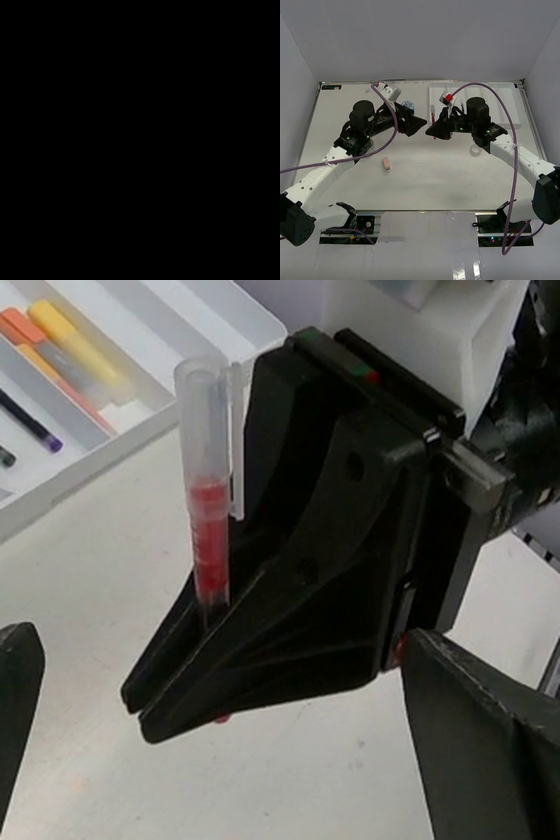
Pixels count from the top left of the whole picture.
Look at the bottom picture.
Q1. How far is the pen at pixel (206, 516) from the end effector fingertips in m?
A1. 0.037 m

